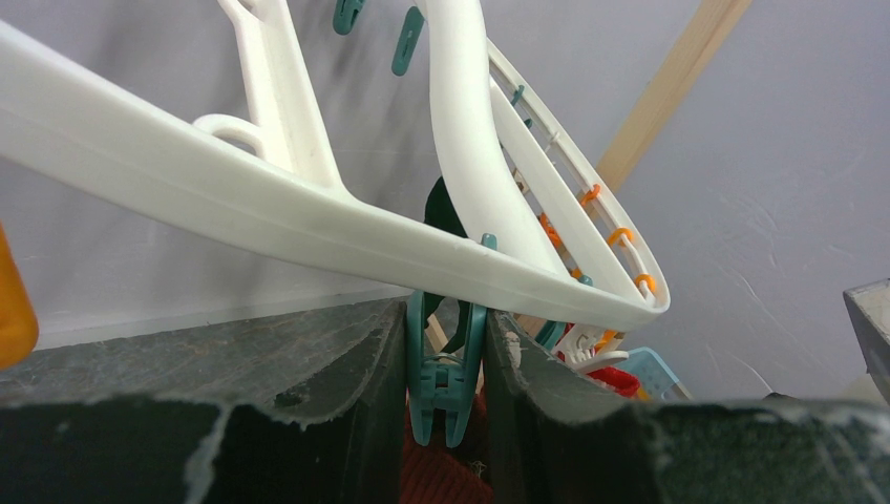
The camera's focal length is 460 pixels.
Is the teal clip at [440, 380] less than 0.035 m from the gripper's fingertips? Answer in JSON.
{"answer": true}
